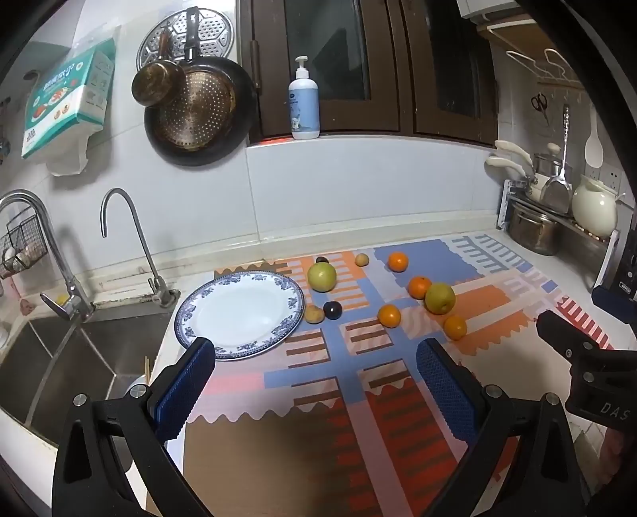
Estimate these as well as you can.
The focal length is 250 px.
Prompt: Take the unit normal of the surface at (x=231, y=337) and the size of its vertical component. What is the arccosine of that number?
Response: about 5°

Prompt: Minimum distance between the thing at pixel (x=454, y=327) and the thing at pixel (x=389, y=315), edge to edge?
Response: about 0.063 metres

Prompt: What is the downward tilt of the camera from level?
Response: about 29°

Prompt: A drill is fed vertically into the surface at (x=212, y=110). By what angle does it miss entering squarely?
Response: about 87°

